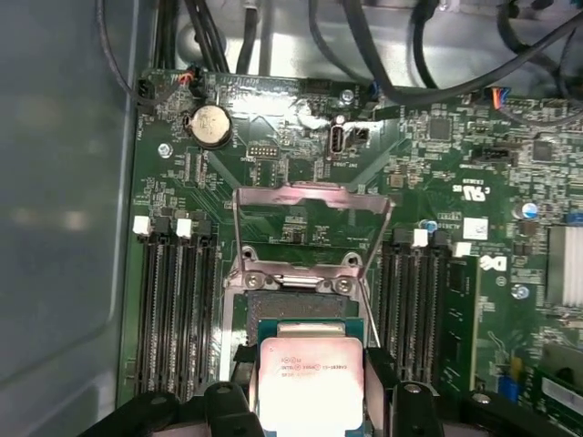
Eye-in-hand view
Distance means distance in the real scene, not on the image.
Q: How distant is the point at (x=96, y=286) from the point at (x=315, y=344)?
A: ~10.3 cm
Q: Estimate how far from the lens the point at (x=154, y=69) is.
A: The camera is 19.1 cm from the point at (x=154, y=69).
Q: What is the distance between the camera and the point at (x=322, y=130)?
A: Depth: 19.4 cm.
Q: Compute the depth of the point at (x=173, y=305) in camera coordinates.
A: I'd estimate 18.7 cm.
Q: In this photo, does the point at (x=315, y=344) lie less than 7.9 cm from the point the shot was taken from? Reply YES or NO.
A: NO.
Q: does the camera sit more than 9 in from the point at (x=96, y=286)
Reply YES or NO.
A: NO.
